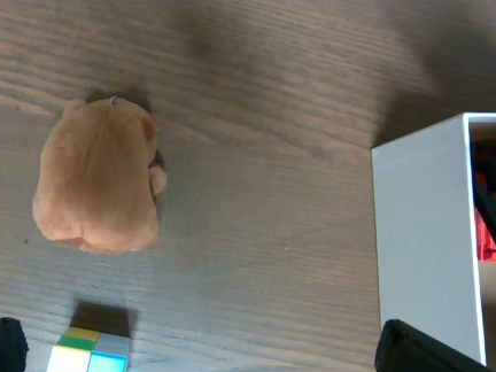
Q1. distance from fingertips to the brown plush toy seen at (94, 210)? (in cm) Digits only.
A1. 14.9

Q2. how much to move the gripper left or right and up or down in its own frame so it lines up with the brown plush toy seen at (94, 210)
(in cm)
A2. left: 6.2; down: 3.0

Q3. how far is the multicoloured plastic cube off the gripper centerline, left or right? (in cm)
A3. left: 7.4

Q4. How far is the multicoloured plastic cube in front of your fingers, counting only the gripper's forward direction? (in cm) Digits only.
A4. 10.8

